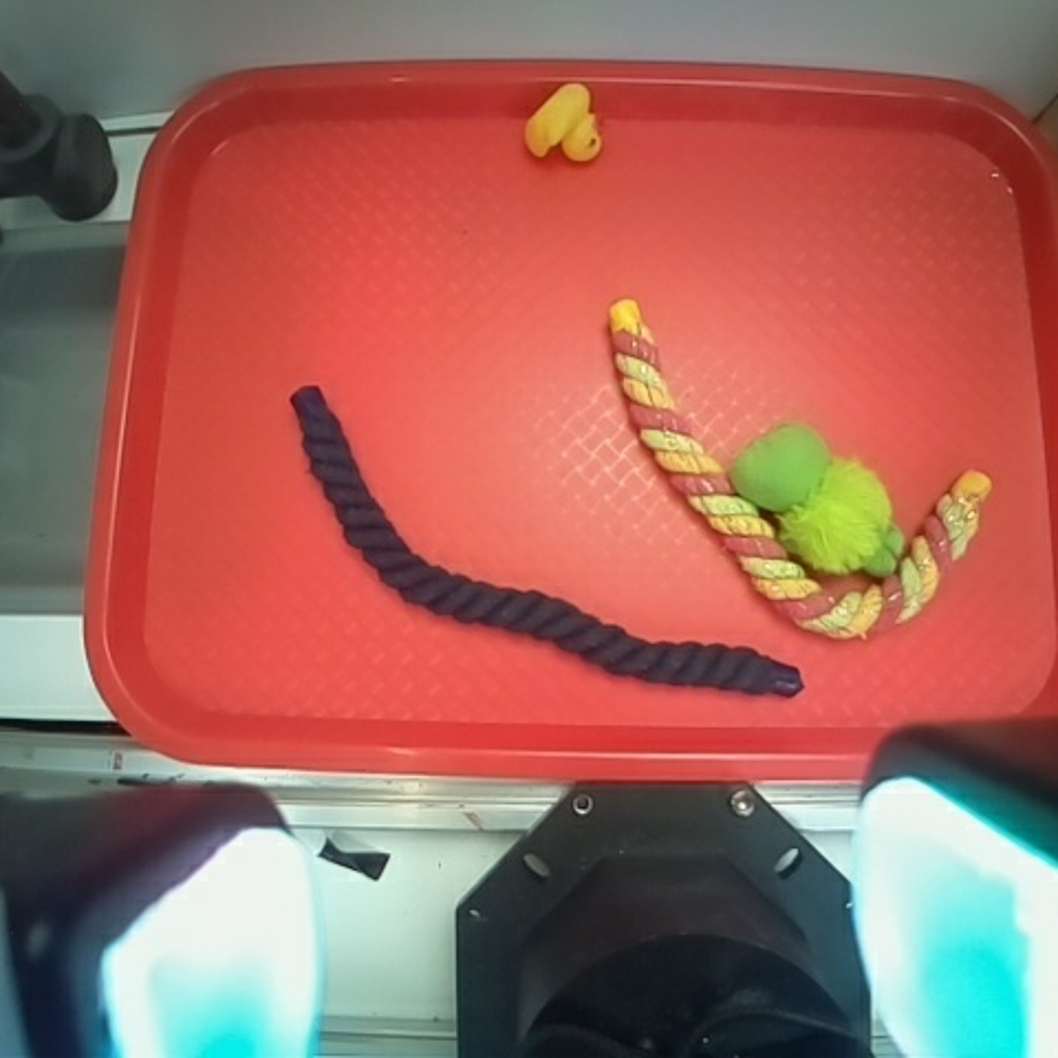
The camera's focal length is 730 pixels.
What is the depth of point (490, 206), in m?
0.306
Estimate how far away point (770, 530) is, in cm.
26.9
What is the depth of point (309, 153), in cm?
30.9
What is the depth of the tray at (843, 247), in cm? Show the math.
Physical size: about 29.1 cm
Opposite edges: (601, 65), (601, 776)
Size in pixels = 776 - 65 = 711 px
Depth = focal length * physical size / size in pixels = 730 * 29.1 / 711 = 29.9 cm
